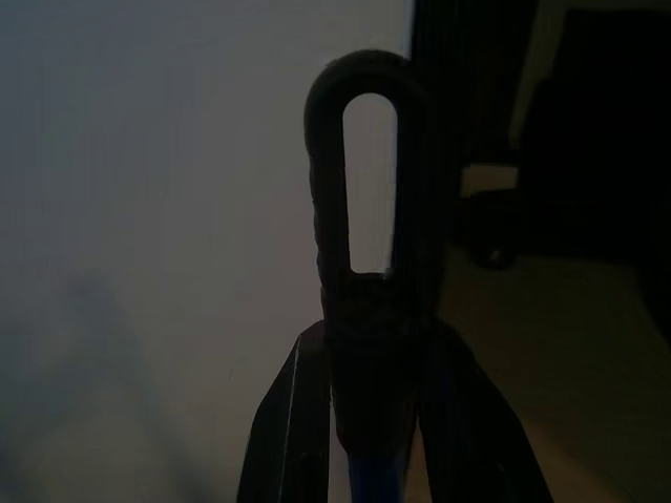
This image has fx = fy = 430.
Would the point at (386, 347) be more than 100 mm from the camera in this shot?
nope

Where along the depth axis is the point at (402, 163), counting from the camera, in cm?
7.4 cm

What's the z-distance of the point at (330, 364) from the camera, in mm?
85 mm

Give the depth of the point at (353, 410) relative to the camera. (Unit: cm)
9.8 cm

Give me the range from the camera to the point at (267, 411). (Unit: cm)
7.7 cm

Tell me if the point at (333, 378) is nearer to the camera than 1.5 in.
nope

